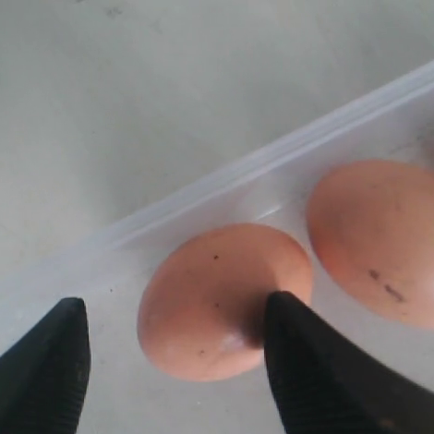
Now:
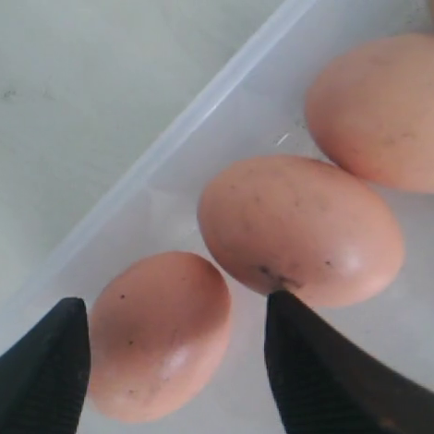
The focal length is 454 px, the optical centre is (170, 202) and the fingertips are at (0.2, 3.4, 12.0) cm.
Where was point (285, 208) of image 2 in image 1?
[426, 226]
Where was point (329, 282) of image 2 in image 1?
out of view
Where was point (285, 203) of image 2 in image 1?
[428, 222]
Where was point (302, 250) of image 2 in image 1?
[424, 270]
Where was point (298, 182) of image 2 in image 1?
out of view
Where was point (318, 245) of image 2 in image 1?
out of view
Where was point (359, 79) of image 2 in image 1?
out of view
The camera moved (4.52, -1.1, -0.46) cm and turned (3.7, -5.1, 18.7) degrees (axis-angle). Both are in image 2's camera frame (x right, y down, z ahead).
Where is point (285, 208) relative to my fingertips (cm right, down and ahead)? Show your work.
Match in image 1: (426, 226)
Lens distortion: small
Corrected for the turn = (426, 226) rotated by (-3.7, 5.1, -18.7) degrees = (480, 162)
Parallax in x = 480 - 285 = 195 px
Pixels from centre = 480 - 170 = 310 px
Depth = (focal length * move right - pixels from centre * move ahead) / parallax = (454 * 4.52 - 310 * (-0.46)) / 195 = (2052.08 - (-142.6)) / 195 = 2194.68 / 195 = 11.3 cm
Right of the camera = (x - centre x) * depth / focal length = (285 - 170) * 11.3 / 454 = 2.9 cm
Down from the camera = (y - centre y) * depth / focal length = (208 - 202) * 11.3 / 454 = 0.1 cm
From the fingertips = (right, down, depth) - fingertips = (2.9, 0.1, 11.3) - (0.2, 3.4, 12.0) = (2.7, -3.3, -0.7) cm
Is that point where the fingertips would close? no
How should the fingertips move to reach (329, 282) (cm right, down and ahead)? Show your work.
Match in image 1: out of view, so can't triangulate
Depth: about 11.5 cm
Right of the camera = (x - centre x) * depth / focal length = (329 - 170) * 11.5 / 454 = 4.0 cm
Down from the camera = (y - centre y) * depth / focal length = (282 - 202) * 11.5 / 454 = 2.0 cm
From the fingertips = (right, down, depth) - fingertips = (4.0, 2.0, 11.5) - (0.2, 3.4, 12.0) = (3.8, -1.4, -0.5) cm
Is that point where the fingertips would close? maybe
